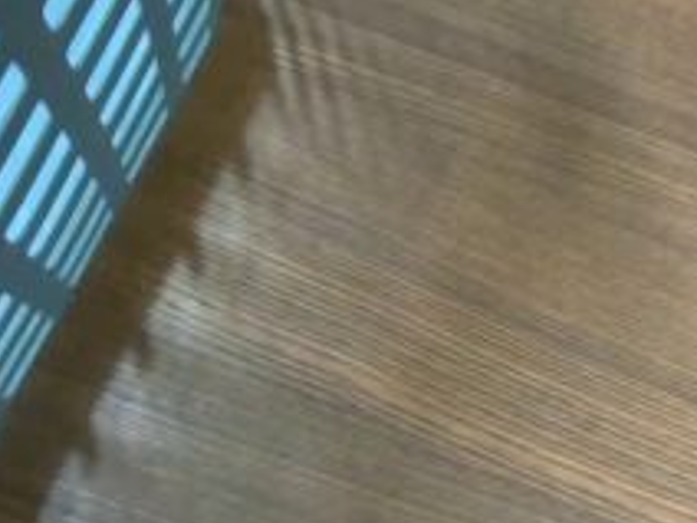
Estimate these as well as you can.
### Estimate how far from the lens the surface at <376, 452> is.
[A] 15.0 inches
[B] 8.2 inches
[C] 2.5 inches
[D] 4.5 inches
[A]

### If you stretched a string from the surface at <629, 159> straight to the surface at <636, 452>, how long would it be?
[A] 8.8 inches
[B] 4.3 inches
[C] 3.1 inches
[D] 6.2 inches
[B]

### Distance from camera to the surface at <678, 347>: does it exceed 30 inches?
[A] Yes
[B] No
[B]

### please estimate depth for the surface at <517, 8>
[A] 16.1 inches
[B] 11.1 inches
[A]

### How far off is the surface at <422, 274> from whoever took this picture?
[A] 7.7 inches
[B] 30.6 inches
[C] 60.7 inches
[D] 15.4 inches
[D]

### Depth reading at the surface at <544, 21>?
[A] 16.1 inches
[B] 8.5 inches
[A]

### What distance is the surface at <629, 159> from the camera at?
[A] 15.7 inches
[B] 32.6 inches
[A]

### Please compute the straight-line distance between the surface at <376, 452> and the surface at <678, 347>.
[A] 4.6 inches
[B] 14.5 inches
[C] 8.2 inches
[A]

